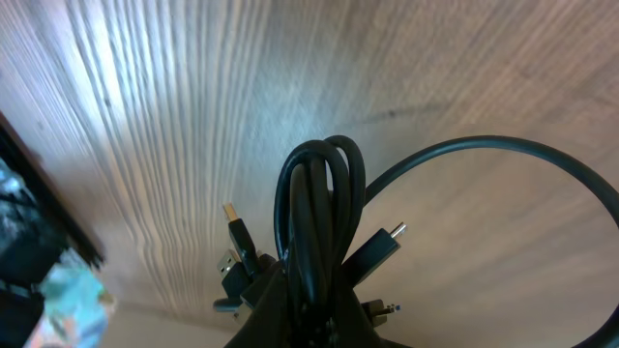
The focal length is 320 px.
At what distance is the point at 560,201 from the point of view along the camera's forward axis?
24.3cm

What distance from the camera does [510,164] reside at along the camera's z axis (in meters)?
0.221

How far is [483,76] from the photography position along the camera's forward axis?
17.4cm

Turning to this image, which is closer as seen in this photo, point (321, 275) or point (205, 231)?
point (321, 275)

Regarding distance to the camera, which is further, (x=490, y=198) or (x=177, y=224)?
(x=177, y=224)

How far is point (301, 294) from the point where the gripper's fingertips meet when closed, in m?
0.016

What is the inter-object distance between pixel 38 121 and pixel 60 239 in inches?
9.10

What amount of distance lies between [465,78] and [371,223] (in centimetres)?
17.2

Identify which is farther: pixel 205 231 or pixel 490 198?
pixel 205 231

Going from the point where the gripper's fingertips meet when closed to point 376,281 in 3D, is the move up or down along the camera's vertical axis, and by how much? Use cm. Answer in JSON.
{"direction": "down", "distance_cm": 11.1}

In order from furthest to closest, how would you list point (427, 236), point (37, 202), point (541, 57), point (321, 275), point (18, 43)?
point (37, 202)
point (427, 236)
point (18, 43)
point (541, 57)
point (321, 275)

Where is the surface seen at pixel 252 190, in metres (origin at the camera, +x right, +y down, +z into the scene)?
(-0.055, 0.015, 0.302)

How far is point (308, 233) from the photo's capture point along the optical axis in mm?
85

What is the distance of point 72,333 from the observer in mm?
1910

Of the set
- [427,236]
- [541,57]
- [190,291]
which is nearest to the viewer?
[541,57]

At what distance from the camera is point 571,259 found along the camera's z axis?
0.305 metres

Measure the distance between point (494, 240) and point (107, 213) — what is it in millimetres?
448

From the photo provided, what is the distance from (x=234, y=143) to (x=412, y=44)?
150 millimetres

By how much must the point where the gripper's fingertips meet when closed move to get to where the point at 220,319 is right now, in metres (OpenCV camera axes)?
(-0.221, 0.323, 0.674)

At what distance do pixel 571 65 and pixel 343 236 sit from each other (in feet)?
0.524

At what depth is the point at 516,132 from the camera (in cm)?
20.0

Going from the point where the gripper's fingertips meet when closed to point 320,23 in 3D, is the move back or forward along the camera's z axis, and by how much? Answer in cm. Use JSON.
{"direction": "forward", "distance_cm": 7.1}

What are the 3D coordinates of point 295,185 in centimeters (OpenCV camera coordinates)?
(-0.4, 0.3, 9.6)

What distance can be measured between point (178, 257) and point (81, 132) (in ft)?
0.868

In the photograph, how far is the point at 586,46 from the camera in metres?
0.153

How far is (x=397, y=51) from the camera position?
6.74 inches

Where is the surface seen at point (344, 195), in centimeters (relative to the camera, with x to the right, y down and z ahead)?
(1.1, 0.7, 10.1)
